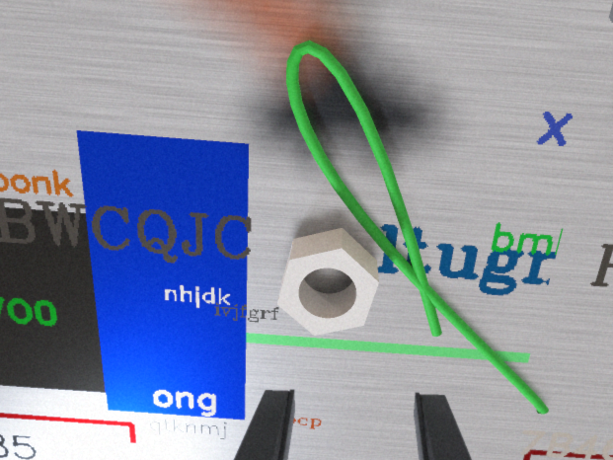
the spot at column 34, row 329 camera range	24.1 cm
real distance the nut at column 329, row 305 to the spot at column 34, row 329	12.0 cm
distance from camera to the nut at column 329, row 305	21.8 cm
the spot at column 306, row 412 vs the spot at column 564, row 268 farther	The spot at column 306, row 412
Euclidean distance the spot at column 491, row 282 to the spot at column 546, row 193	3.9 cm
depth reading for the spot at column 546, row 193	20.4 cm
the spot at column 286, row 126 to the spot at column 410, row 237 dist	5.9 cm
